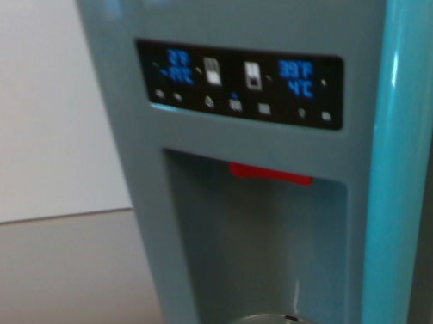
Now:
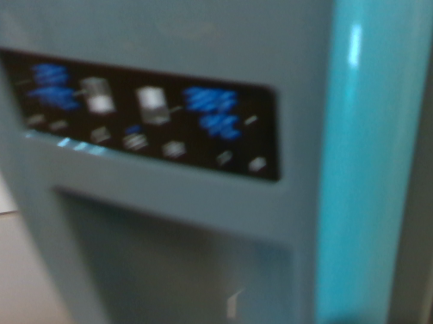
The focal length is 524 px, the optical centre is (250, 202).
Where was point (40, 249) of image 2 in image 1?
[139, 207]
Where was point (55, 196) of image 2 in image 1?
[163, 155]
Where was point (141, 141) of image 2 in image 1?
[237, 105]
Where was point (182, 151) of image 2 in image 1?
[268, 111]
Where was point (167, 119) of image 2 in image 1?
[259, 86]
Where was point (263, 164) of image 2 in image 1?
[328, 117]
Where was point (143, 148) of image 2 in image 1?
[238, 110]
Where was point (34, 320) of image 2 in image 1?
[87, 318]
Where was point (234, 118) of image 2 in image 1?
[309, 82]
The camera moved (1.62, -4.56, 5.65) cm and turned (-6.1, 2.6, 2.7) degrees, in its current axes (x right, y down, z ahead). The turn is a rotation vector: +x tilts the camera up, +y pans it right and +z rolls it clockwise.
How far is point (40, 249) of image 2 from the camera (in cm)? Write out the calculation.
Match in image 1: (139, 207)
Lens distortion: small
With the camera's turn undone = (139, 207) rotated by (6.1, -2.6, -2.7) degrees = (112, 157)
Disparity in y = 157 - 249 = -92 px
Pixels from centre = 157 - 202 = -45 px
Depth = (focal length · move down - pixels from centre · move ahead) / disparity = (524 · (-4.56) - (-45) · 5.65) / (-92) = (-2389.44 - (-254.25)) / (-92) = -2135.19 / (-92) = 23.2 cm
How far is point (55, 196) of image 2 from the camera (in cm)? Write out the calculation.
Match in image 1: (163, 155)
Lens distortion: small
With the camera's turn undone = (163, 155) rotated by (6.1, -2.6, -2.7) degrees = (133, 102)
Disparity in y = 102 - 196 = -94 px
Pixels from centre = 102 - 202 = -100 px
Depth = (focal length · move down - pixels from centre · move ahead) / disparity = (524 · (-4.56) - (-100) · 5.65) / (-94) = (-2389.44 - (-565)) / (-94) = -1824.44 / (-94) = 19.4 cm
